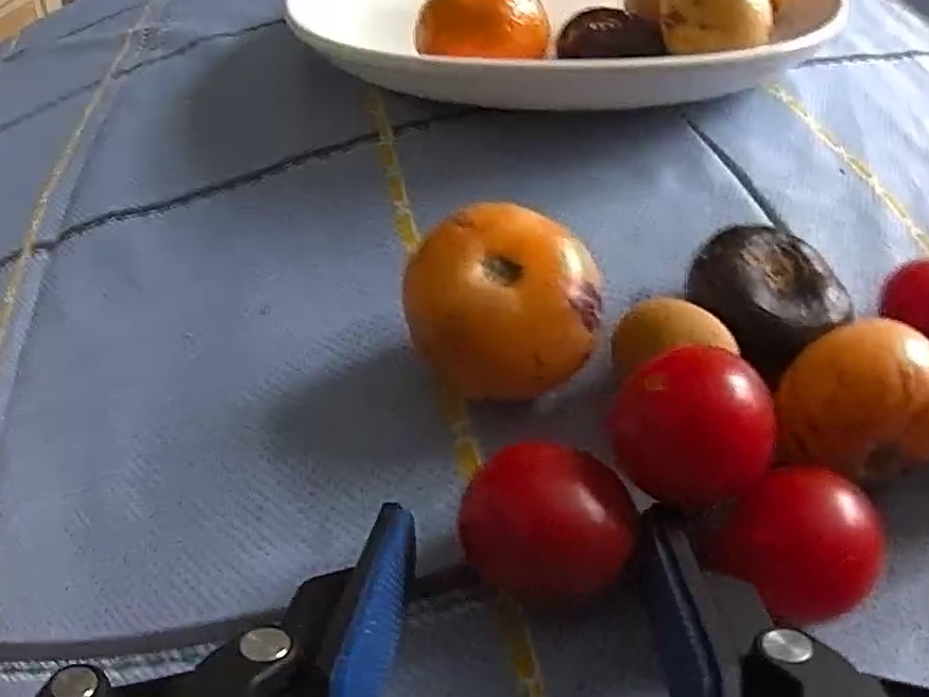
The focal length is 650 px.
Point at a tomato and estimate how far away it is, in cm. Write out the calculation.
Location: (547, 520)
Opposite edges: (472, 479), (623, 570)
Span in pixels = sqrt((623 - 472)**2 + (570 - 479)**2) = 176 px
Physical span ~ 3.1 cm
Distance = focal length * physical span / span in pixels = 650 * 3.1 / 176 = 11.4 cm
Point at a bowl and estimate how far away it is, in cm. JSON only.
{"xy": [364, 13], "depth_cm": 27.6}
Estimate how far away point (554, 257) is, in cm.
13.7
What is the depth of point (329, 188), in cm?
20.8
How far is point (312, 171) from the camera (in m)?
0.21
